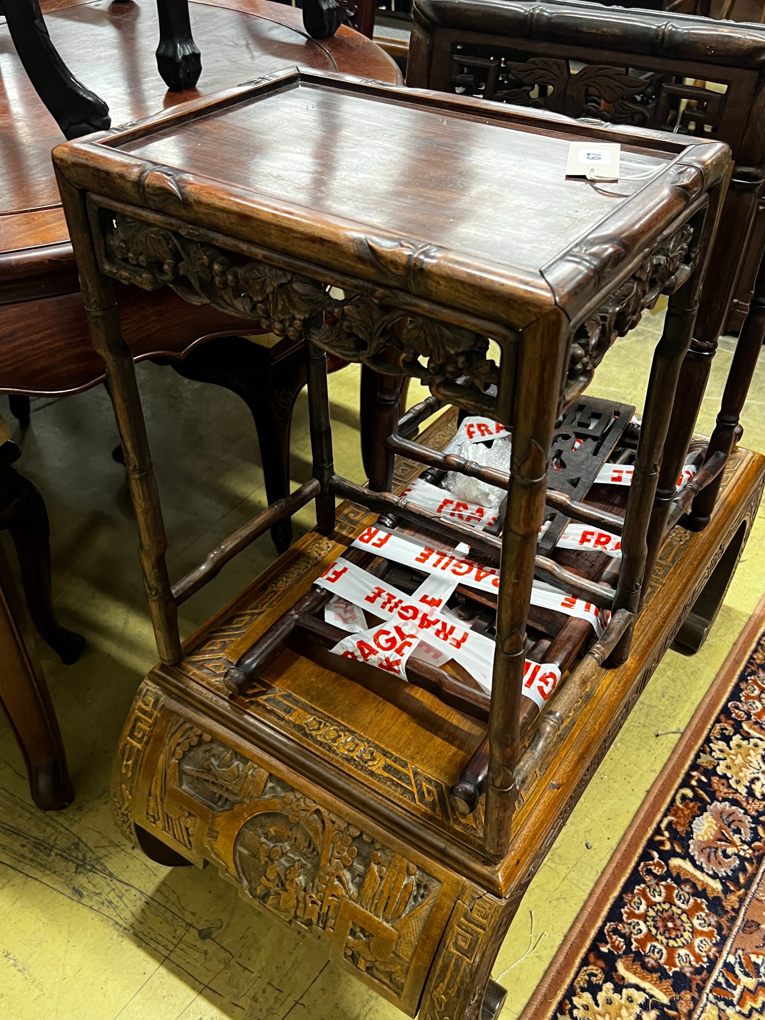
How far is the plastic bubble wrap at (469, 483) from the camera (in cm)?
156.5
